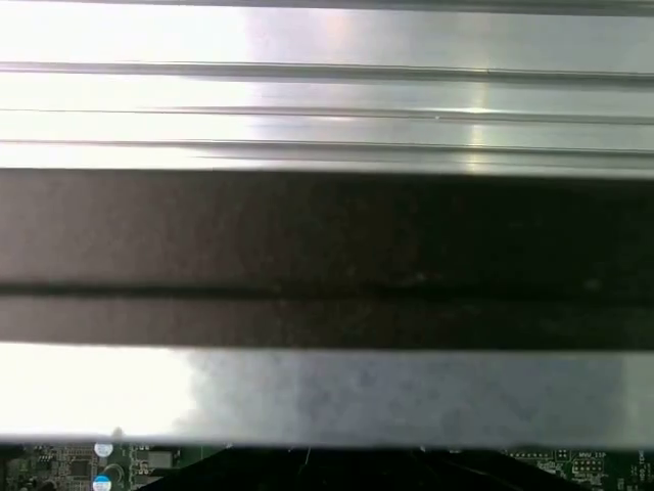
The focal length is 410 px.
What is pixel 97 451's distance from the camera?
0.546 feet

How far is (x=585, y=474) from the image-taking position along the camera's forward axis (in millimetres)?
175
